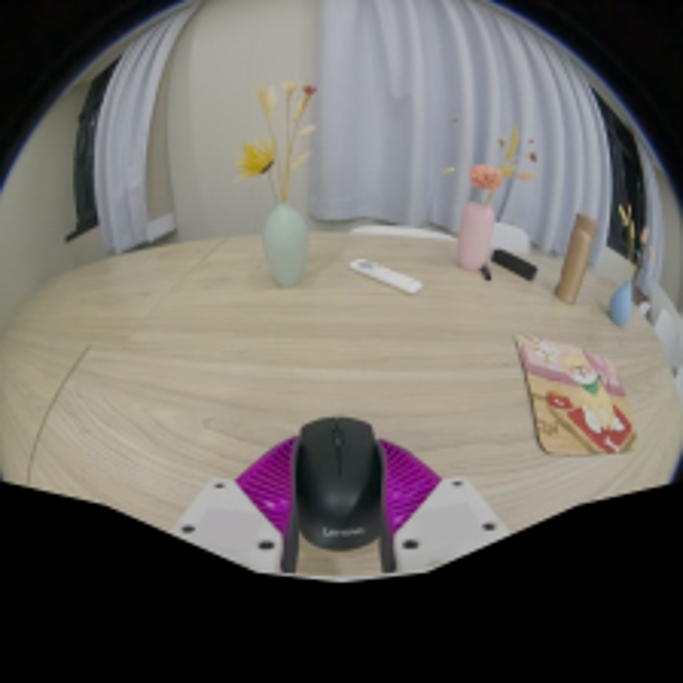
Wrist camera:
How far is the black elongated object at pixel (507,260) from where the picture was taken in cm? 54.1
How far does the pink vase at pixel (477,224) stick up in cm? 13.9
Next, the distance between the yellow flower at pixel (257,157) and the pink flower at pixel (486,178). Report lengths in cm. 38.9
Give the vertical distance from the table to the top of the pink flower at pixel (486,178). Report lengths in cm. 22.8
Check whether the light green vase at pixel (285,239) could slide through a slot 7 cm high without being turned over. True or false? False.
